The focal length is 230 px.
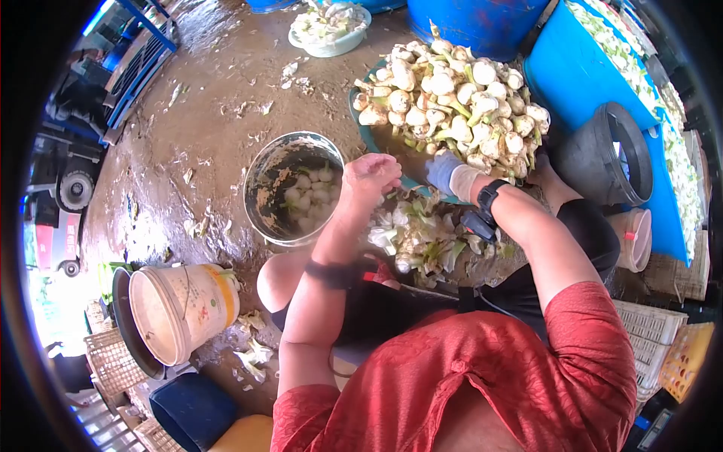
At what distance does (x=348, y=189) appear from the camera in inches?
11.70

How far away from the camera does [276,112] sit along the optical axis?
0.73m

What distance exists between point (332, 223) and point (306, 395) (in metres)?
0.22

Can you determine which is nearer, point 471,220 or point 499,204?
point 499,204

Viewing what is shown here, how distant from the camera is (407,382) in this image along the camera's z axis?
0.21 metres

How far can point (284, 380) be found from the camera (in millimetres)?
232

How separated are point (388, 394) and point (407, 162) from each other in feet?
1.62

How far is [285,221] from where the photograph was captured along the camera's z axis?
0.62m

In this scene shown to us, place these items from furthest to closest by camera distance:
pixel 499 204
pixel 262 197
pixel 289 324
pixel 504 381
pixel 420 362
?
pixel 262 197
pixel 499 204
pixel 289 324
pixel 420 362
pixel 504 381

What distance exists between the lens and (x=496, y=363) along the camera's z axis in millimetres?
193

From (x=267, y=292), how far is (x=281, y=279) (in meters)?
0.04

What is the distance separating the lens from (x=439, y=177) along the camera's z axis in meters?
0.46

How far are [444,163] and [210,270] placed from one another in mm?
759

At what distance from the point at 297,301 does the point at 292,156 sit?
422mm

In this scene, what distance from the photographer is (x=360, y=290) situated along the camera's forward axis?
49.5 centimetres

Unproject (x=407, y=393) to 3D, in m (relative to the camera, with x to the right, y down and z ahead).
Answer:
(0.032, 0.170, 0.193)

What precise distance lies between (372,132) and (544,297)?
52.2 centimetres

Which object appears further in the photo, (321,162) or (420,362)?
(321,162)

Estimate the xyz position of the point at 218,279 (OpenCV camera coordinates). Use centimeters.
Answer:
(-51.7, 16.5, 60.8)

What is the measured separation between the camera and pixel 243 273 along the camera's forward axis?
27.55 inches

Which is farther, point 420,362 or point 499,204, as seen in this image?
point 499,204

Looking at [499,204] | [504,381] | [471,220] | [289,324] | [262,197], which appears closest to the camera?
[504,381]

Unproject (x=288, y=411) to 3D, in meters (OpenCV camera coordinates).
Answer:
(-0.097, 0.201, 0.181)
